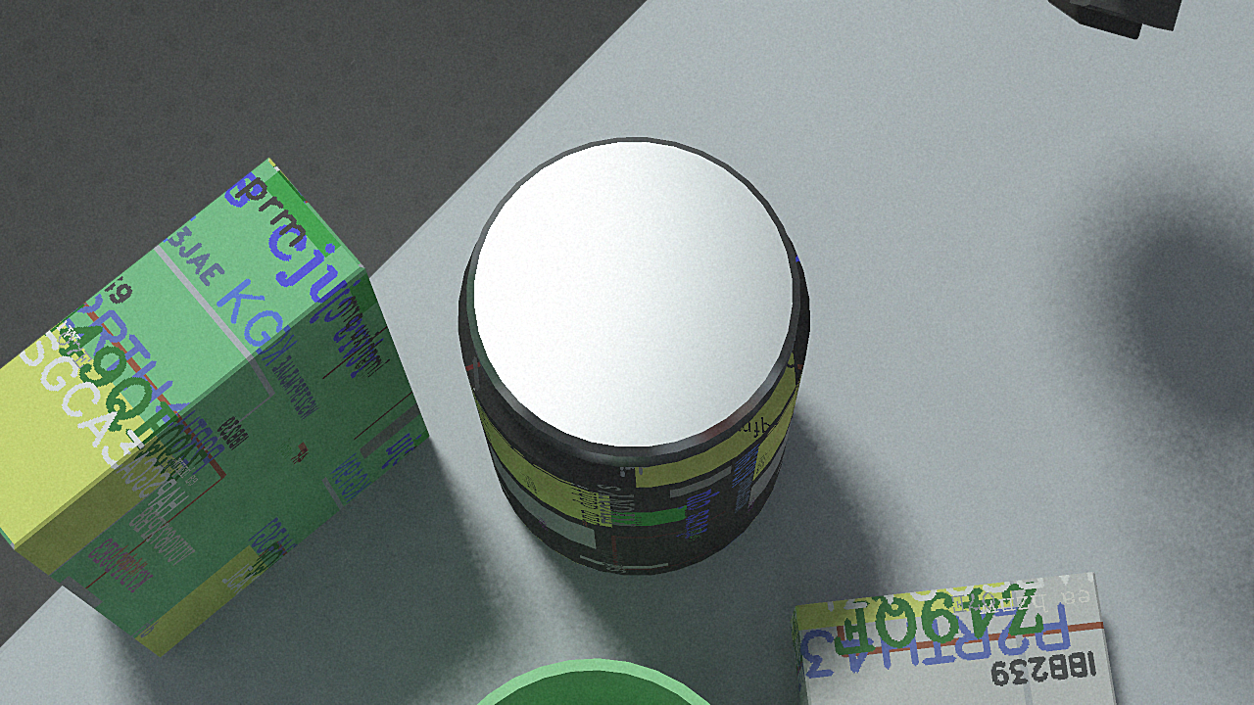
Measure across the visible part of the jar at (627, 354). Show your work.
Physical span ≈ 8.4 cm
Edge pixels: (458, 320), (797, 388)
Span in the image = √((797 - 458)² + (388 - 320)²) = 346 px
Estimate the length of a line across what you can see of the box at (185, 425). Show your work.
Physical span ≈ 10.0 cm
Edge pixels: (25, 557), (368, 277)
Span in the image = √((368 - 25)² + (557 - 277)²) = 443 px
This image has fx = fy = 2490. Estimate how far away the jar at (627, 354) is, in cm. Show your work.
Depth = focal length × physical span / span in the image = 2490 × 8.4 / 346 = 60.5 cm
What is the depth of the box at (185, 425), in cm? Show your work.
Depth = focal length × physical span / span in the image = 2490 × 10.0 / 443 = 56.2 cm
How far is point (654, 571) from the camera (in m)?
0.707
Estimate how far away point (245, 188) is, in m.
0.571
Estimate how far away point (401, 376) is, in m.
0.658
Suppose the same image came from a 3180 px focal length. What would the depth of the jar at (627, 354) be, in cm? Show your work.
Depth = focal length × physical span / span in the image = 3180 × 8.4 / 346 = 77.2 cm
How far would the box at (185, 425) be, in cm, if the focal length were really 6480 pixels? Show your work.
Depth = focal length × physical span / span in the image = 6480 × 10.0 / 443 = 146.3 cm
